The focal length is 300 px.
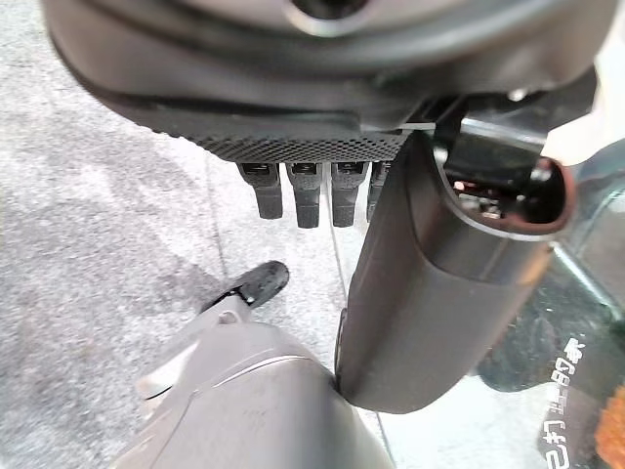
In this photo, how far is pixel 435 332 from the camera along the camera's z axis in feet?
0.223

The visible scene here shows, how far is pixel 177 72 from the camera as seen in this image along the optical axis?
0.045m

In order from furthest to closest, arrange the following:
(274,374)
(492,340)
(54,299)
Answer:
(54,299) > (274,374) > (492,340)

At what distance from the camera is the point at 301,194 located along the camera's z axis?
168 millimetres

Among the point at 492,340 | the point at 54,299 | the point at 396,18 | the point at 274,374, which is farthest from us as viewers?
the point at 54,299

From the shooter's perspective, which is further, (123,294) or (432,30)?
(123,294)

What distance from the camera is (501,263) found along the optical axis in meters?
0.051

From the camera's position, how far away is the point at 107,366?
0.503 metres

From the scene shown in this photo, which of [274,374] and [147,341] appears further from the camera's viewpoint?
[147,341]

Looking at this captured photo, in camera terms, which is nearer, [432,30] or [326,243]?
[432,30]

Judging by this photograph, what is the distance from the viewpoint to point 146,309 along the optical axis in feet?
1.755

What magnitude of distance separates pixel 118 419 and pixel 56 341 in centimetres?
16.9

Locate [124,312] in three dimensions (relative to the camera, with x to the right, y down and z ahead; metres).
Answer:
(-0.357, 0.115, 0.526)

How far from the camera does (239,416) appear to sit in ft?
0.400

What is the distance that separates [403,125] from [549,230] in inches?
1.20

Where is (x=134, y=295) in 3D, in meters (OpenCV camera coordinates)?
(-0.345, 0.087, 0.534)

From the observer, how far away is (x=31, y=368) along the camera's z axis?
0.478 metres

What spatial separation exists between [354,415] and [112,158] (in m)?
0.638

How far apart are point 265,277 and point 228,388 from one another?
17.00 inches

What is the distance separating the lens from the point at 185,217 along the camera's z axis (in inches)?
22.49

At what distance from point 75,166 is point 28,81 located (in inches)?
7.47

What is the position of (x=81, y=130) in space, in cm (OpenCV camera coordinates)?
(-45.3, -21.8, 54.6)

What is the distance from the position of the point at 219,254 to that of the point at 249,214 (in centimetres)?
10.1
